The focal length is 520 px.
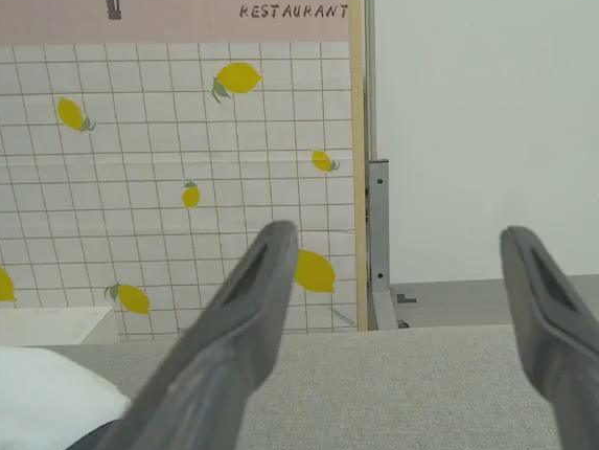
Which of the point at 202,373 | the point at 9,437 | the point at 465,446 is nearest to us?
the point at 202,373

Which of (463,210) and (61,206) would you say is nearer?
(61,206)

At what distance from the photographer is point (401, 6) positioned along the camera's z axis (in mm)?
950

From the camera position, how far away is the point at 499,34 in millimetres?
947

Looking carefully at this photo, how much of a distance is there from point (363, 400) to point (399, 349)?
3.13 inches

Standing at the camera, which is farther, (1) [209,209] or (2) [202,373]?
(1) [209,209]

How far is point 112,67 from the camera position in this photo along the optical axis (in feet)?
2.854

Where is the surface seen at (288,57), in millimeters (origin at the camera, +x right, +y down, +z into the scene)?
(-18, -274, 835)

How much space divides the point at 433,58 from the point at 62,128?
681 millimetres

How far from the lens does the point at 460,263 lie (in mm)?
1119

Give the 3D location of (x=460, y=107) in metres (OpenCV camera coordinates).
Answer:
(0.328, -0.240, 1.002)

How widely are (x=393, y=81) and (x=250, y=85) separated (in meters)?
0.308

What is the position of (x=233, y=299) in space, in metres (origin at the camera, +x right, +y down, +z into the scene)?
(-0.011, 0.012, 0.090)

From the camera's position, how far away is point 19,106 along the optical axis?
907mm

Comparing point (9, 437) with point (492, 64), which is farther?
point (492, 64)

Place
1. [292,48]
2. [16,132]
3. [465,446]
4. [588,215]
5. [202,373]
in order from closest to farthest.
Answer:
[202,373]
[465,446]
[292,48]
[16,132]
[588,215]

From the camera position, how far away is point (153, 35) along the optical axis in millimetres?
845

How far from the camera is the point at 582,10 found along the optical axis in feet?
2.998

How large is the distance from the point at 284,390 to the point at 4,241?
2.594 ft

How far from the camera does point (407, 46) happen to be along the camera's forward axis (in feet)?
3.196

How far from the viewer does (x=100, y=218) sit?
0.965 meters

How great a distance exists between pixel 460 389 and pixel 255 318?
0.343 metres

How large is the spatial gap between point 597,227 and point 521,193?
199 mm
